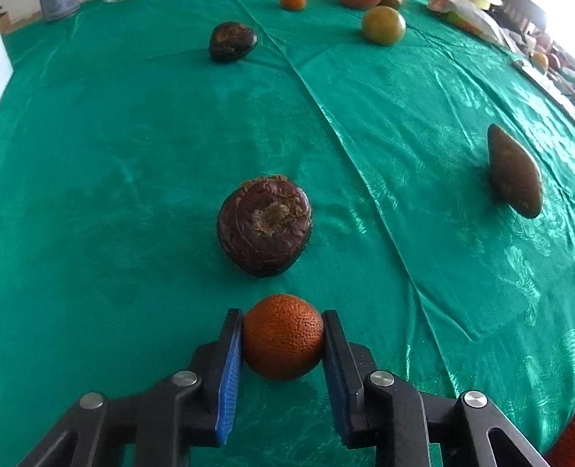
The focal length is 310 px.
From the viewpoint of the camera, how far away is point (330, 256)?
5.99 inches

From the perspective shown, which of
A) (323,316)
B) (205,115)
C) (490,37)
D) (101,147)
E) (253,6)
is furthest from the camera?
(490,37)

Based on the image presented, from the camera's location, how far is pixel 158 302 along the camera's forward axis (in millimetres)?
129

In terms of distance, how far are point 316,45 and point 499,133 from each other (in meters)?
0.188

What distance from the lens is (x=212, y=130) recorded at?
187mm

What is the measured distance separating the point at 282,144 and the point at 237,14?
0.765 ft

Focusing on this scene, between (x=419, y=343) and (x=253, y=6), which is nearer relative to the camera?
(x=419, y=343)

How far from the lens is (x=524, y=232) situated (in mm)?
182

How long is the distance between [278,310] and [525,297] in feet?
0.531

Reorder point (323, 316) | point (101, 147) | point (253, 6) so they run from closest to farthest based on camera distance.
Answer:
point (323, 316) → point (101, 147) → point (253, 6)

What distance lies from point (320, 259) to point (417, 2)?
2.070 ft

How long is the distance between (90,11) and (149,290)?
448 mm

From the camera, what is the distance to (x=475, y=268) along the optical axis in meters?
0.160

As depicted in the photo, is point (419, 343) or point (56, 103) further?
point (56, 103)

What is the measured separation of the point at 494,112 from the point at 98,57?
1.343ft

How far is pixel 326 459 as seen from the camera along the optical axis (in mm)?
104

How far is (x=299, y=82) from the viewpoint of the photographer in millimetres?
228

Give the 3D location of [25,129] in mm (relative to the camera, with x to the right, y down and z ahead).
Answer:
(-206, -84, 174)

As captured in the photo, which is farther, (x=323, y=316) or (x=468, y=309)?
(x=468, y=309)

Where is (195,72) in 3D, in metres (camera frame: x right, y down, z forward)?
(-0.073, -0.129, 0.221)

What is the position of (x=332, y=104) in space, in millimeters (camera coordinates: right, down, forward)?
(34, -95, 217)

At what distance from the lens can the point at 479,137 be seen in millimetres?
232

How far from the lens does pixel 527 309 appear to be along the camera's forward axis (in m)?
0.150
